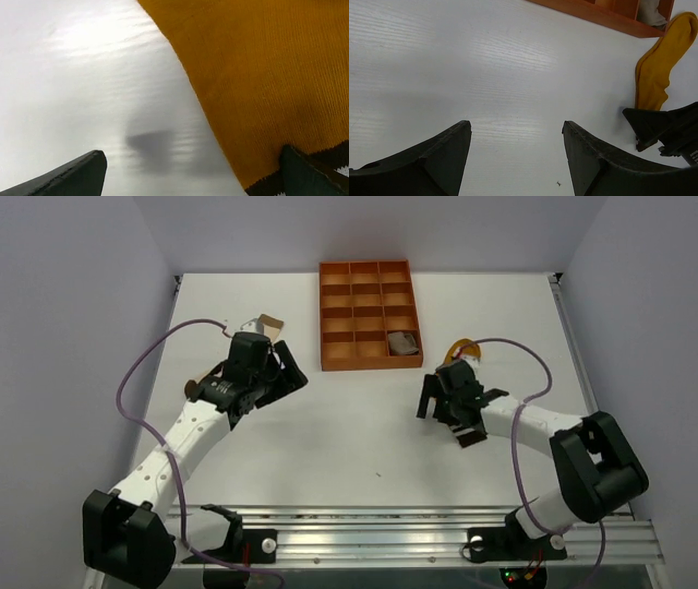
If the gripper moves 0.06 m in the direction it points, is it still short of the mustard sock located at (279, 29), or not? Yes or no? No
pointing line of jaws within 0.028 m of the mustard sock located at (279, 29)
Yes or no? No
